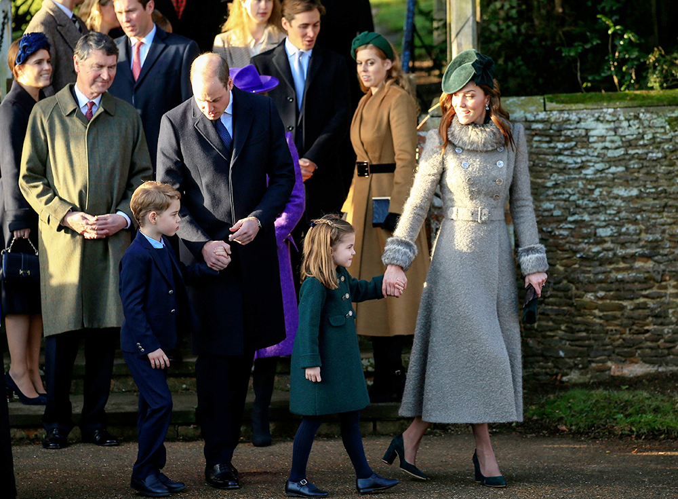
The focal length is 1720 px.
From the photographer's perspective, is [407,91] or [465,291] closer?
[465,291]

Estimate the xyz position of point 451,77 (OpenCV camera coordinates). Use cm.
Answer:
(55, -83, 834)

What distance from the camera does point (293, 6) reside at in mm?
10883

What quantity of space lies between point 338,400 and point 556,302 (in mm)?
6113

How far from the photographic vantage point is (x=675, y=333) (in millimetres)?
13250

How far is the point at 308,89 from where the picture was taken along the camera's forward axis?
36.0 feet

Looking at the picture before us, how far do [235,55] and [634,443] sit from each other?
3.65m

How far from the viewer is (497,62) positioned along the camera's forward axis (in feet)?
53.6

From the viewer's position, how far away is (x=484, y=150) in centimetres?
835

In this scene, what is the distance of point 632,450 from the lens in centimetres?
999

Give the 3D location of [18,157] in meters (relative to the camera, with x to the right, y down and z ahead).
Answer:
(-1.84, -0.53, 9.90)

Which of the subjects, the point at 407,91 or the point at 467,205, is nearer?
the point at 467,205

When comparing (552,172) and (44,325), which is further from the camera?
(552,172)

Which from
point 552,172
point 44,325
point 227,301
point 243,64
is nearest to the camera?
point 227,301

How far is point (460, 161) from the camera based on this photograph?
8.42 meters

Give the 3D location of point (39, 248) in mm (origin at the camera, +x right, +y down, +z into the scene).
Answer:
(-1693, -4, 9742)

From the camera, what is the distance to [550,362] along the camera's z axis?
44.2 ft

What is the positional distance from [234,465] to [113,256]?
4.55ft

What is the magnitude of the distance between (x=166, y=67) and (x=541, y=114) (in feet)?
12.2

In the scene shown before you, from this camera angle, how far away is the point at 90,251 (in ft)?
31.0

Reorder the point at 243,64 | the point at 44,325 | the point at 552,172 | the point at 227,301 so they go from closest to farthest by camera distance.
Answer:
the point at 227,301 → the point at 44,325 → the point at 243,64 → the point at 552,172

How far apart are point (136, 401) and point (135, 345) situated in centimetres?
308

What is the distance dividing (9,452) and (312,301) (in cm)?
158
